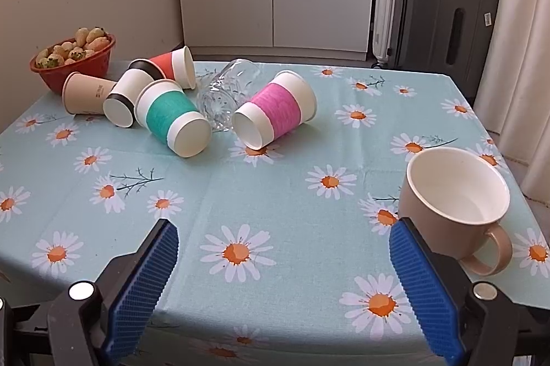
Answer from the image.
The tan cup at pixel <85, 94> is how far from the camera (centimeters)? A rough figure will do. 46 centimeters
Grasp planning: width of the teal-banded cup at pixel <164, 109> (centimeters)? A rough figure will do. 6 centimeters
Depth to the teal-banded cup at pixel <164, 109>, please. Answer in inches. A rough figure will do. 15 inches
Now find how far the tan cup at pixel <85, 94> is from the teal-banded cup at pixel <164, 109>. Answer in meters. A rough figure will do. 0.18 meters
